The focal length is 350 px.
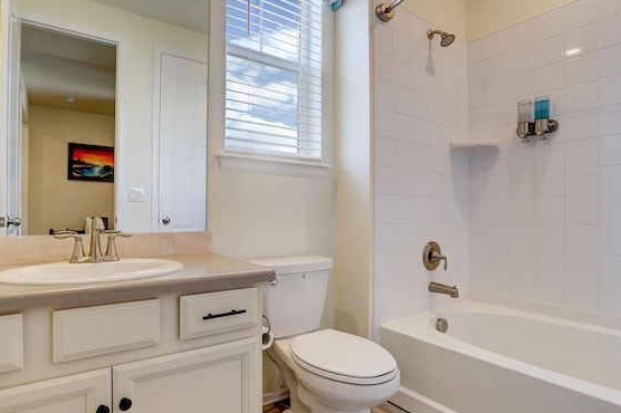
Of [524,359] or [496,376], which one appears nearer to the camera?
[496,376]

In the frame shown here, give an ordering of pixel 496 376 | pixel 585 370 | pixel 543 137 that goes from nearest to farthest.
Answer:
pixel 496 376 → pixel 585 370 → pixel 543 137

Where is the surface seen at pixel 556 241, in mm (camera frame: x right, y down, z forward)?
(1375, 198, 1923)

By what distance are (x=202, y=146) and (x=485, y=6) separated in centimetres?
205

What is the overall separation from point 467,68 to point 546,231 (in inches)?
46.9

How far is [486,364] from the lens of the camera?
141cm

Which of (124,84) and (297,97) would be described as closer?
(124,84)

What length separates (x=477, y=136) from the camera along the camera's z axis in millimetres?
2312

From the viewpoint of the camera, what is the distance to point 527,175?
80.7 inches

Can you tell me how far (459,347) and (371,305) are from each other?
0.47m

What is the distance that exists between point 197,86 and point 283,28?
26.2 inches

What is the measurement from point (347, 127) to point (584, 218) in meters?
1.34

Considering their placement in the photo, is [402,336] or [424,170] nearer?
[402,336]

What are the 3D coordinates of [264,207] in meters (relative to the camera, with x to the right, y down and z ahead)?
(-0.24, 0.00, 1.79)

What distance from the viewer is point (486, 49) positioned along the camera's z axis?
2.27m

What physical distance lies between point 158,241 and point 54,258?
35 cm

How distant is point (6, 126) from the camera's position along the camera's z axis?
3.91 feet

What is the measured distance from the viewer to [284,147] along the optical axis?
1.91 m

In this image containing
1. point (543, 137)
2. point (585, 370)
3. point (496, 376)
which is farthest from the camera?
point (543, 137)

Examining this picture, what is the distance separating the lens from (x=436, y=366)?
160 cm

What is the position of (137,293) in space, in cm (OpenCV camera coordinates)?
(-44, 22, 87)

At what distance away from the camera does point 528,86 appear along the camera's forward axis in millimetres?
2056

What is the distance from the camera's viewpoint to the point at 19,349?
758 millimetres
